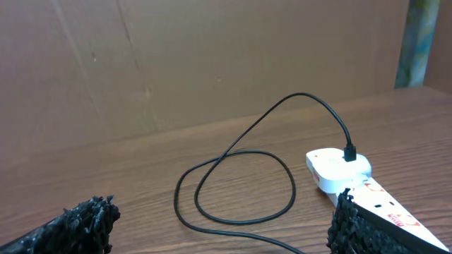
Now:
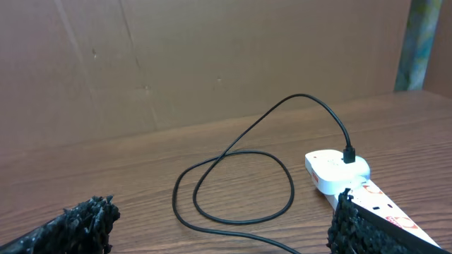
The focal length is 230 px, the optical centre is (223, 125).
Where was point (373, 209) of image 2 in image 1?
[374, 207]
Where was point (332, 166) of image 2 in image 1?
[334, 165]
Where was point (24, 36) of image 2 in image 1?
[24, 41]
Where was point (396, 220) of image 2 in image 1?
[398, 217]
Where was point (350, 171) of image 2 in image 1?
[351, 169]
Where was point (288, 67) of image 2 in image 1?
[288, 66]
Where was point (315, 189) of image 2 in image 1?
[316, 188]
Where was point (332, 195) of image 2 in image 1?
[334, 194]
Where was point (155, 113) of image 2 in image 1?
[155, 115]
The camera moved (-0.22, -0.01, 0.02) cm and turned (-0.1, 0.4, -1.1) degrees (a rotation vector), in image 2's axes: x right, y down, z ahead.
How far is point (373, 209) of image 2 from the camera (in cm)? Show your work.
Same point in image 1: (374, 207)
Lens distortion: small
Corrected for the turn = (374, 207) rotated by (0.1, -0.4, 1.1) degrees = (370, 209)
Parallax in x = 370 − 373 = -3 px, too small to triangulate
Depth ≈ 27.3 cm
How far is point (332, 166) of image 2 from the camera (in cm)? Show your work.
Same point in image 1: (334, 165)
Lens distortion: small
Corrected for the turn = (334, 165) rotated by (0.1, -0.4, 1.1) degrees = (331, 167)
Parallax in x = 331 − 332 = -1 px, too small to triangulate
Depth ≈ 31.1 cm
